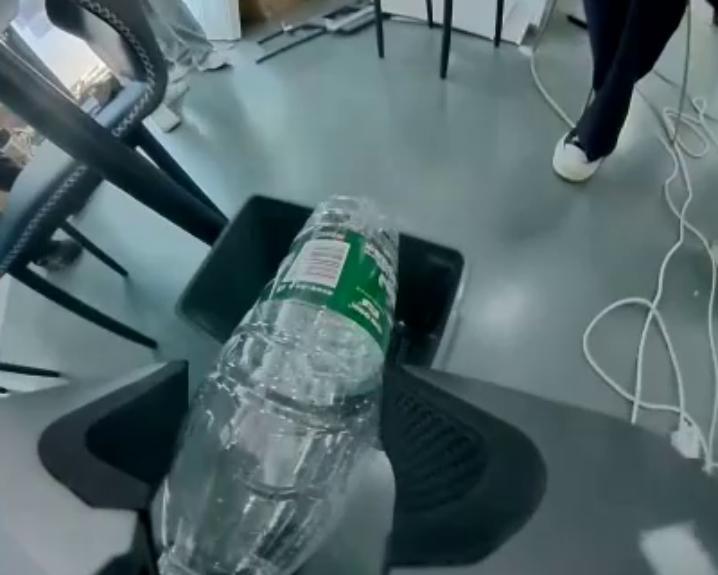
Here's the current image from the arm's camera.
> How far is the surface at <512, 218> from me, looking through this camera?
roughly 55.1 cm
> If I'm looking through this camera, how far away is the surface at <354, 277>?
roughly 11.2 cm
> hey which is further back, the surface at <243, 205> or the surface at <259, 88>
the surface at <259, 88>
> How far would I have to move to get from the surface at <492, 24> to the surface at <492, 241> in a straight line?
roughly 97.4 cm
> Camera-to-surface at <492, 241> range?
roughly 54.1 cm
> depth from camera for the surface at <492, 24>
roughly 75.3 cm
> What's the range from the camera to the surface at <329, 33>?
roughly 99.8 cm
